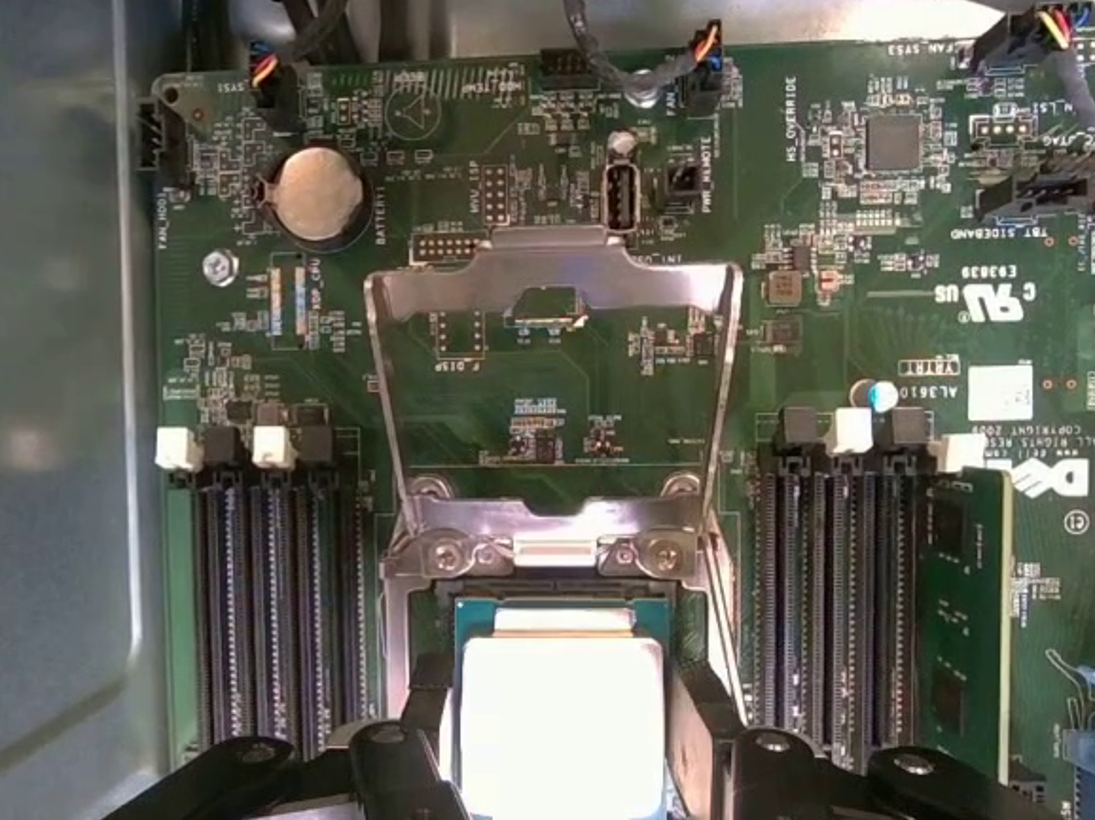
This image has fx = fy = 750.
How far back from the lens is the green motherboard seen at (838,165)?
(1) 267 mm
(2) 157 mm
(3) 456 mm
2
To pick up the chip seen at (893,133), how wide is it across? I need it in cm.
1.1 cm
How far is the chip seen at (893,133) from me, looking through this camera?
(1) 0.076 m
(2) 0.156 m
2
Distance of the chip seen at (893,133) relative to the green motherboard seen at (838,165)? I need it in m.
0.013 m
